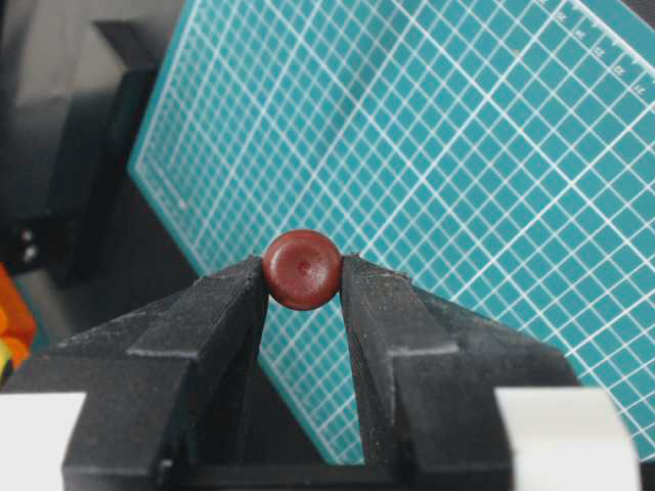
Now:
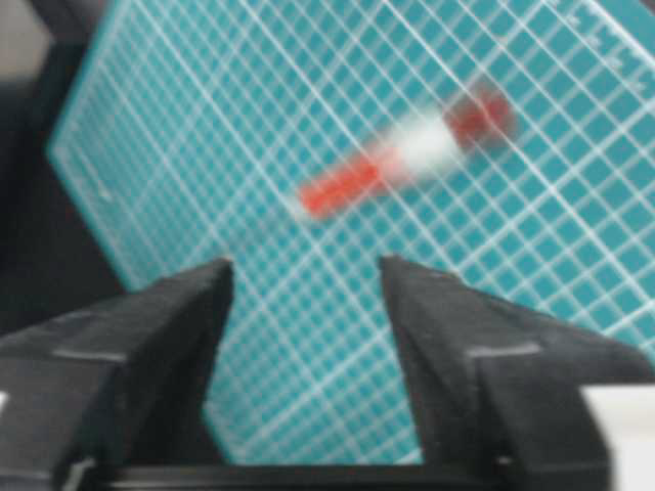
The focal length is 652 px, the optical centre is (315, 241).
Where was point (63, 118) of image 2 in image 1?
[141, 136]
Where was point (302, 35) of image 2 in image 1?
[342, 53]
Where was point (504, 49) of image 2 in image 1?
[520, 61]
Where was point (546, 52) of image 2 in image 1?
[557, 63]
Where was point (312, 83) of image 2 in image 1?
[354, 96]
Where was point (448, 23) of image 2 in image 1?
[469, 38]
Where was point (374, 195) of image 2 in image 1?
[415, 196]
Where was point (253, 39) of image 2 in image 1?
[299, 58]
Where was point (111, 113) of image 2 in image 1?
[181, 130]
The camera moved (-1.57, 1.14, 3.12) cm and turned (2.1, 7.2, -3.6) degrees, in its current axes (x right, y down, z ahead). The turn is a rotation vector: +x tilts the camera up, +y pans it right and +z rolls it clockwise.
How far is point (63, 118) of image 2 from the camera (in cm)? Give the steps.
In image 1: (141, 136)
Lens distortion: small
Without the rotation = (141, 136) rotated by (-2.1, -7.2, 3.6) degrees = (58, 143)
Parallax in y = 143 - 118 = 25 px
Pixels from centre = 143 - 241 = -98 px
Depth = (focal length × move down - pixels from centre × move ahead) / parallax = (652 × 1.14 - (-98) × 3.12) / 25 = (743.28 - (-305.76)) / 25 = 1049.04 / 25 = 42.0 cm
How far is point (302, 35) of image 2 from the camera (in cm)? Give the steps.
In image 1: (342, 53)
Lens distortion: small
Without the rotation = (342, 53) rotated by (-2.1, -7.2, 3.6) degrees = (271, 78)
Parallax in y = 78 - 35 = 43 px
Pixels from centre = 78 - 241 = -163 px
Depth = (focal length × move down - pixels from centre × move ahead) / parallax = (652 × 1.14 - (-163) × 3.12) / 43 = (743.28 - (-508.56)) / 43 = 1251.84 / 43 = 29.1 cm
